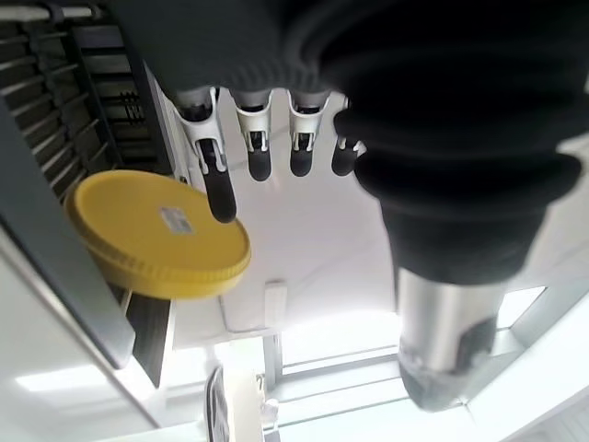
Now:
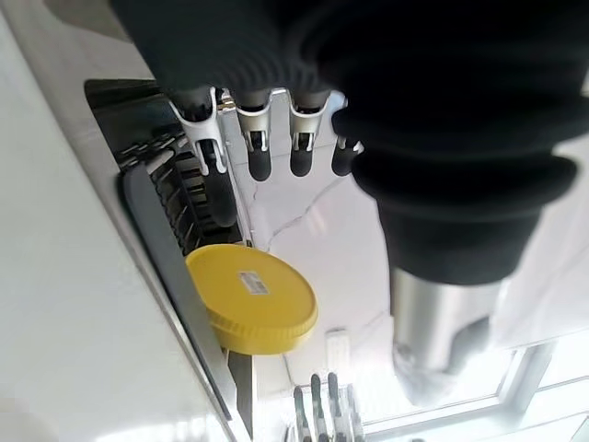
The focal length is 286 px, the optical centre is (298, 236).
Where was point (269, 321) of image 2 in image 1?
[188, 263]
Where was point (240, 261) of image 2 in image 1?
[163, 194]
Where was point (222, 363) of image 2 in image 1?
[111, 306]
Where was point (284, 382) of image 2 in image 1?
[218, 329]
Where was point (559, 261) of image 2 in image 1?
hidden
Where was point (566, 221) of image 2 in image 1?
hidden
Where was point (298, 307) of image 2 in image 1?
[227, 251]
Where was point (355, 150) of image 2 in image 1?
on the gripper
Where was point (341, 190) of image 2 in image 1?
hidden
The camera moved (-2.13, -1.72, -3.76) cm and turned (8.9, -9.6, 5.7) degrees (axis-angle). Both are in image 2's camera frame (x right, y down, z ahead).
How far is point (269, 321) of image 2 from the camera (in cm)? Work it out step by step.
Match in image 1: (188, 263)
Lens distortion: small
Without the rotation = (188, 263) rotated by (-8.9, 9.6, -5.7) degrees = (243, 315)
Disparity in x = 243 - 269 = -26 px
Pixels from centre = 243 - 298 = -55 px
Depth = (focal length * move right - pixels from centre * move ahead) / disparity = (286 * (-2.13) - (-55) * (-3.76)) / (-26) = (-609.18 - 206.8) / (-26) = -815.98 / (-26) = 31.4 cm
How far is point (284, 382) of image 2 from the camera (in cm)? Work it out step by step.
Match in image 1: (218, 329)
Lens distortion: small
Without the rotation = (218, 329) rotated by (-8.9, 9.6, -5.7) degrees = (276, 383)
Disparity in x = 276 - 284 = -8 px, too small to triangulate
Depth ~ 94.8 cm
